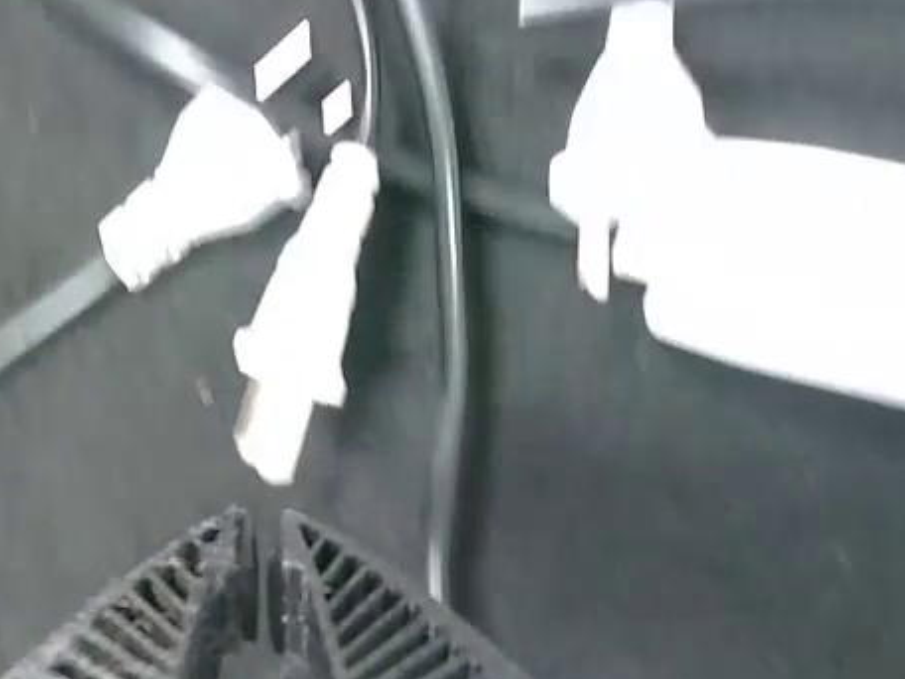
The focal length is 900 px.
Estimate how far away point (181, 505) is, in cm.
17.2
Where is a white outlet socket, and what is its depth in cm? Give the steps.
Location: (820, 257)
Edges: (783, 380), (833, 151)
Size in pixels = √((833 − 783)² + (380 − 151)²) = 234 px
Physical size ≈ 3.5 cm
Distance from the camera = focal length × physical size / size in pixels = 900 × 3.5 / 234 = 13.5 cm
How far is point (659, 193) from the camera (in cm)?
14.0
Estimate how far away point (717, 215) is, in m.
0.138
